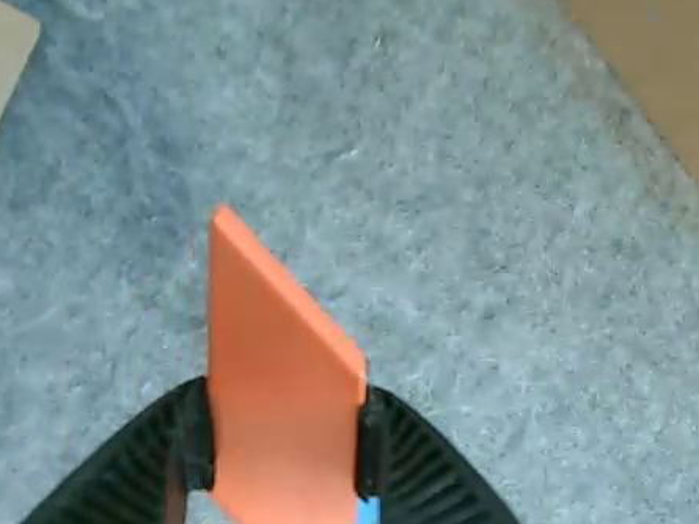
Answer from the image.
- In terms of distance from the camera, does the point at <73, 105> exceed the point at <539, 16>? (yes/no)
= no
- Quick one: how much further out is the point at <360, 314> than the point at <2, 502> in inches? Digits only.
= 1.7
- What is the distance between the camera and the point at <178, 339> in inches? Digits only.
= 7.6
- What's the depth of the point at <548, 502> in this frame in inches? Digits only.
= 9.5
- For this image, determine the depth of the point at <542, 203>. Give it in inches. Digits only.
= 9.7
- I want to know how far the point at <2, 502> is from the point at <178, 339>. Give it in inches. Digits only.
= 2.3
